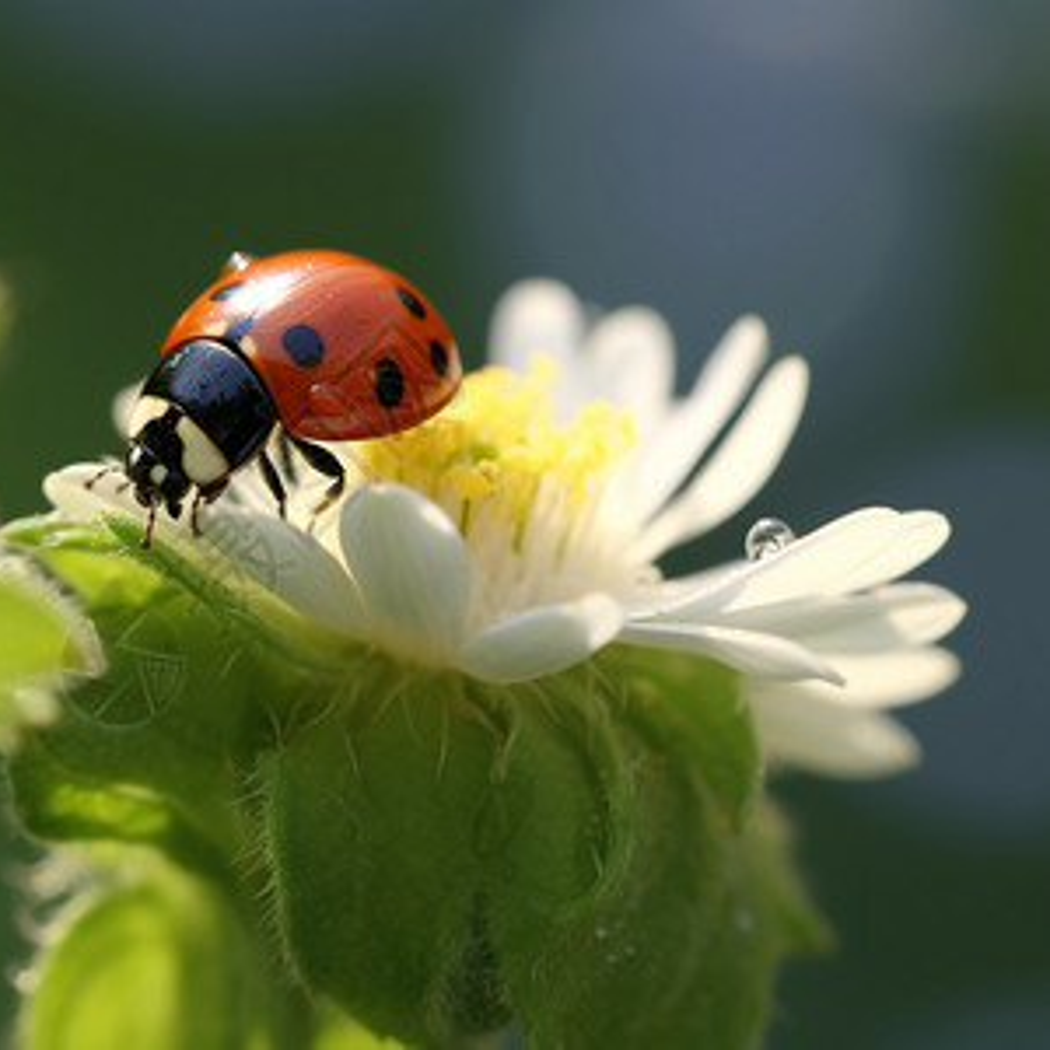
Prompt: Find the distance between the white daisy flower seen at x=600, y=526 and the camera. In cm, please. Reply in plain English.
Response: Relative to the camera, the white daisy flower seen at x=600, y=526 sits at a depth of 7.0 centimetres.

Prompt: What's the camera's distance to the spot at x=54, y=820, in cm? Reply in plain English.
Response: In this image, the depth of the spot at x=54, y=820 is roughly 5.9 centimetres.

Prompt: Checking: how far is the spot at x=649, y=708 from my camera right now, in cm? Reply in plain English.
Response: The spot at x=649, y=708 is at a depth of 6.3 centimetres.

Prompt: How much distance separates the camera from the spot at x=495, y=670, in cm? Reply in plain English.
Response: From the lens, the spot at x=495, y=670 is about 6.2 centimetres away.

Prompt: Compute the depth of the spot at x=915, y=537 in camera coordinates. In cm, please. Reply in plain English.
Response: The camera's distance to the spot at x=915, y=537 comes out to 6.3 centimetres.

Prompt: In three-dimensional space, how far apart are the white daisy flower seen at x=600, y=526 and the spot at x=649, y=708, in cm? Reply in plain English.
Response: Going straight from the white daisy flower seen at x=600, y=526 to the spot at x=649, y=708 covers 0.8 centimetres.

